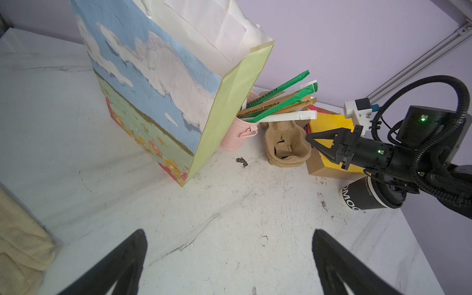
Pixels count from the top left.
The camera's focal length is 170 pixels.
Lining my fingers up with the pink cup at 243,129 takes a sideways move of three centimetres right.
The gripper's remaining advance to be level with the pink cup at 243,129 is twenty-seven centimetres.
